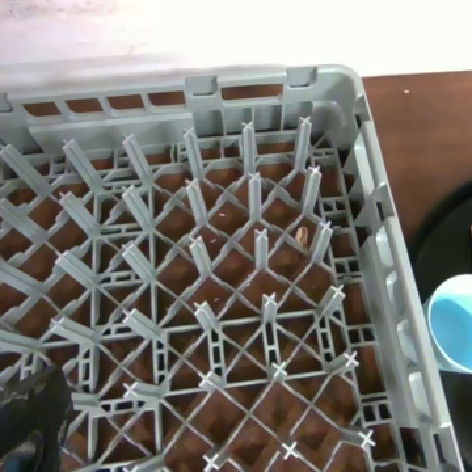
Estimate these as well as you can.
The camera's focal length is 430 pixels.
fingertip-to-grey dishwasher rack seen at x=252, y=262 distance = 326 mm
